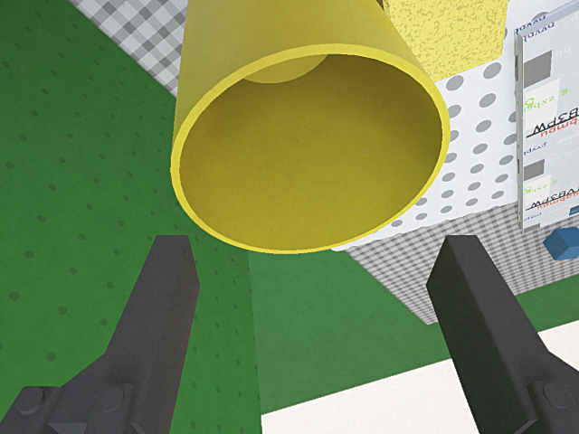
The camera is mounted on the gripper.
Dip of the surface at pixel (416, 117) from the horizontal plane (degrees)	90
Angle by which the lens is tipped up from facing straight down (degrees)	52
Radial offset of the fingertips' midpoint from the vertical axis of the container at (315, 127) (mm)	15
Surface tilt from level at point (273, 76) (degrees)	0
